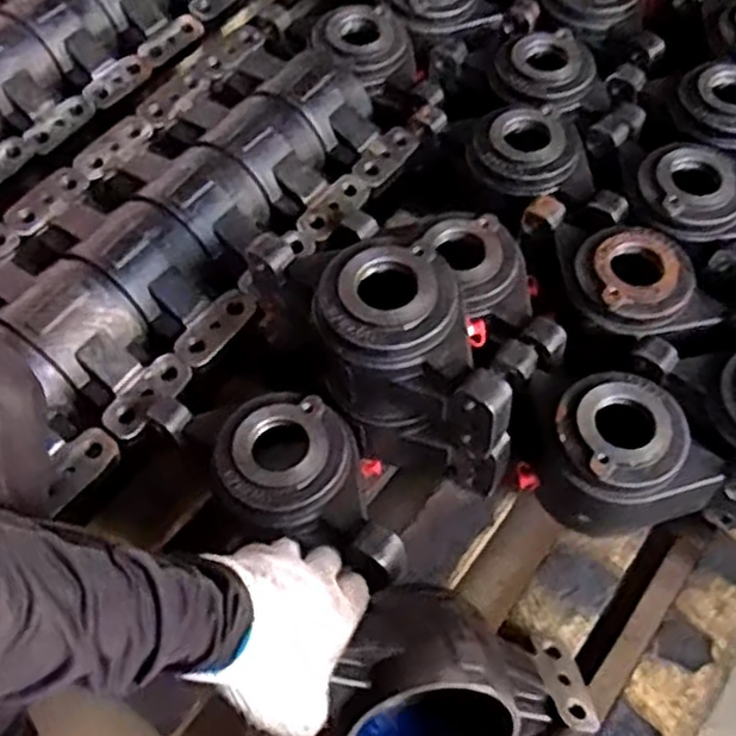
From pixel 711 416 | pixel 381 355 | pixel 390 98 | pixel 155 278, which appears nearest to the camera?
pixel 381 355

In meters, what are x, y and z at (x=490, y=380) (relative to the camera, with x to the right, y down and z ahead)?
(0.081, 0.008, 0.556)

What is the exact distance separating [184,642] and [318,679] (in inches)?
4.04

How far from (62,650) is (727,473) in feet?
1.571

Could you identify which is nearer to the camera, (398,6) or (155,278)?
(155,278)

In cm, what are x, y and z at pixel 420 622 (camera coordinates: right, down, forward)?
(3.4, 16.2, 52.9)

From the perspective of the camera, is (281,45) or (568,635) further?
(281,45)

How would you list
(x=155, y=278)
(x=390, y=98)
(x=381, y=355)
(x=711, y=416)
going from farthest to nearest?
1. (x=390, y=98)
2. (x=155, y=278)
3. (x=711, y=416)
4. (x=381, y=355)

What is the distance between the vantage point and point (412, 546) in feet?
2.211

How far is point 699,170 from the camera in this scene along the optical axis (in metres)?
0.765

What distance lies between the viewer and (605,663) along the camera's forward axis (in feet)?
2.262

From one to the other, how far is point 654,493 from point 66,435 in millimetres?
452

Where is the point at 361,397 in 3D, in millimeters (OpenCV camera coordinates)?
(-5, 22, 636)

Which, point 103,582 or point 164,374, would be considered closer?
point 103,582

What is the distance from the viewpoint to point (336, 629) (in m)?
0.477

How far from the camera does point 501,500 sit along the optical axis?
683mm

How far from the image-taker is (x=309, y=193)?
78.0 cm

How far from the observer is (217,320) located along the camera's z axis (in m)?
0.721

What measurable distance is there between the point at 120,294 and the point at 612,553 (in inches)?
17.92

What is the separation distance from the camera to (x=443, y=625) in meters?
0.526

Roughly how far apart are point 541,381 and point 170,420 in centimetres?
29.8

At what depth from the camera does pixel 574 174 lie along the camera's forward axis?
0.787 metres

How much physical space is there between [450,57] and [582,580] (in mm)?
537
